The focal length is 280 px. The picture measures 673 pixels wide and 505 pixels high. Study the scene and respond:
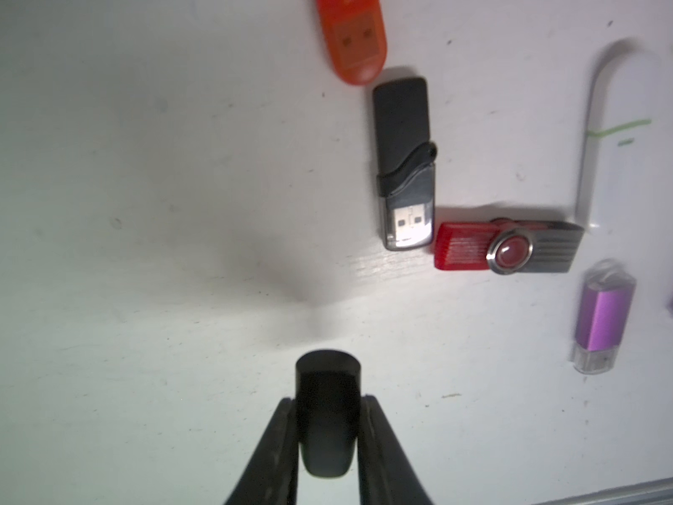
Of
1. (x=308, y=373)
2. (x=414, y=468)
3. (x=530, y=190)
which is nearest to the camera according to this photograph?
(x=308, y=373)

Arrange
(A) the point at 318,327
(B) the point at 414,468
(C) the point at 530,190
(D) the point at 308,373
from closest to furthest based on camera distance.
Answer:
(D) the point at 308,373 < (C) the point at 530,190 < (A) the point at 318,327 < (B) the point at 414,468

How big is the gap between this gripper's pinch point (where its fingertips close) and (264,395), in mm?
64

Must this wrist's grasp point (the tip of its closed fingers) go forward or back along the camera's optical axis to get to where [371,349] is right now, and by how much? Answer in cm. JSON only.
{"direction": "forward", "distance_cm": 4.0}

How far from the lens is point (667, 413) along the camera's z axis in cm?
16.5

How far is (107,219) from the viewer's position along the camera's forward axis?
105 mm

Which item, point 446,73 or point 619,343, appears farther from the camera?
point 619,343

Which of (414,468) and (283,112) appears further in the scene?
(414,468)

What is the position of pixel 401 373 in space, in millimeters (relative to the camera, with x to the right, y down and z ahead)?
(32, 57, 143)

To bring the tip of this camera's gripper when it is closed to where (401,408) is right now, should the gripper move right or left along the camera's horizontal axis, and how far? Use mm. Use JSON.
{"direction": "right", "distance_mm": 36}

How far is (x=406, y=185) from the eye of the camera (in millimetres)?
97

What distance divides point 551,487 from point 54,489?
1.026 ft

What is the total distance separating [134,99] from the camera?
9.0 centimetres

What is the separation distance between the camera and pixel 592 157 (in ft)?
0.33

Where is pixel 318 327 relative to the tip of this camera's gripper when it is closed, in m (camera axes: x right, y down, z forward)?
(-0.007, -0.018, 0.033)

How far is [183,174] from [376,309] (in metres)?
0.09

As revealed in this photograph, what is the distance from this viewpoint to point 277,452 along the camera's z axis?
6.9 centimetres

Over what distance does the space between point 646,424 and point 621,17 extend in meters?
0.20

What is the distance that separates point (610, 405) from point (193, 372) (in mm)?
225

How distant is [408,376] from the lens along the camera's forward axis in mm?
144

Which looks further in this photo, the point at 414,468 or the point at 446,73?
the point at 414,468

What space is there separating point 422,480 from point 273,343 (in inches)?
5.35

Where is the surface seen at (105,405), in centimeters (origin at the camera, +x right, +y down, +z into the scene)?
(-11.8, 7.3, 14.3)

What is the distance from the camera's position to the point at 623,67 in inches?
3.52

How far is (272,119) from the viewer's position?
94 mm

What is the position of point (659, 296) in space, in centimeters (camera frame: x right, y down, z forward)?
(14.8, 1.9, 13.1)
